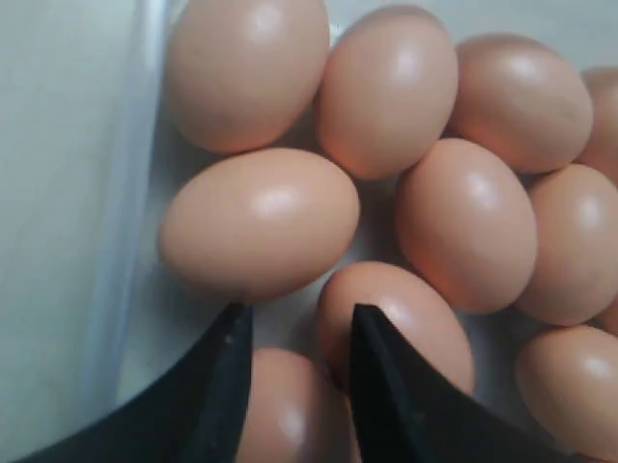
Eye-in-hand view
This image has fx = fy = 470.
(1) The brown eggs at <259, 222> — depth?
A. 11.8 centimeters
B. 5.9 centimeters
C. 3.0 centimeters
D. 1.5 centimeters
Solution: A
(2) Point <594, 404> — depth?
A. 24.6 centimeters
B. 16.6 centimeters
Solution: B
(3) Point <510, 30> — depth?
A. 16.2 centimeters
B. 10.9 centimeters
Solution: A
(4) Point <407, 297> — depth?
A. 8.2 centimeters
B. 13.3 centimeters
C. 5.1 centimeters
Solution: B
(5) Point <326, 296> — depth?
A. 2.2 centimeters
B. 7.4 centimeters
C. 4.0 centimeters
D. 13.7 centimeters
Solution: D
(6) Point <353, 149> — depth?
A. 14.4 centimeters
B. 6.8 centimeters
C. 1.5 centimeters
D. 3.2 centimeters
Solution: A
